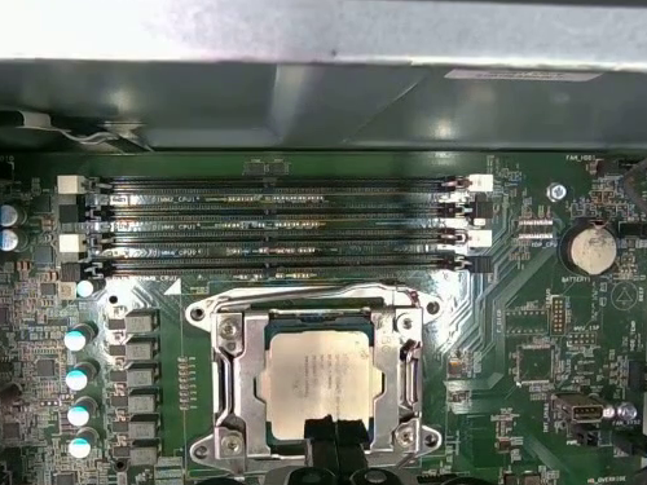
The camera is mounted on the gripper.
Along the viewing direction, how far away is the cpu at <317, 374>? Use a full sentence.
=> The distance between the lens and the cpu at <317, 374> is 20.0 centimetres.
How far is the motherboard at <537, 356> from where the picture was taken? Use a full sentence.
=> The motherboard at <537, 356> is at a depth of 22.1 centimetres.
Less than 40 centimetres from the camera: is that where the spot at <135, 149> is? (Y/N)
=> Y
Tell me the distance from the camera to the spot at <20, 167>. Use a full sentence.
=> The camera's distance to the spot at <20, 167> comes out to 18.9 centimetres.
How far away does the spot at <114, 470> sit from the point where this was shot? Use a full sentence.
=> From the look of it, the spot at <114, 470> is 20.1 centimetres from the camera.
